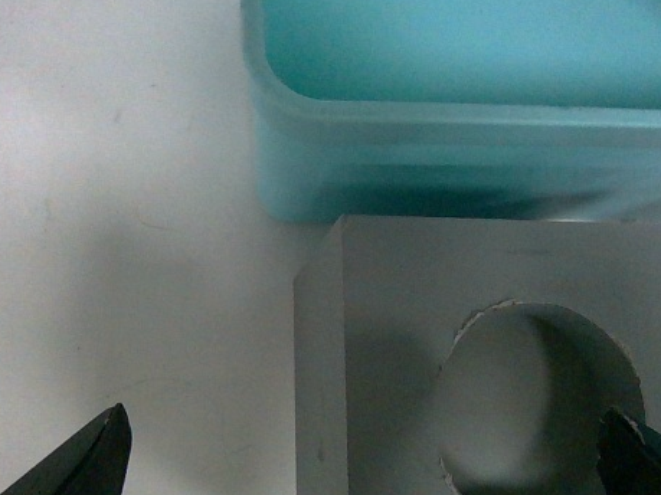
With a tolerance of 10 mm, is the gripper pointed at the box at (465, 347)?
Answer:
Nope.
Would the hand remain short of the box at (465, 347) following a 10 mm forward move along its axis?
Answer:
Yep.
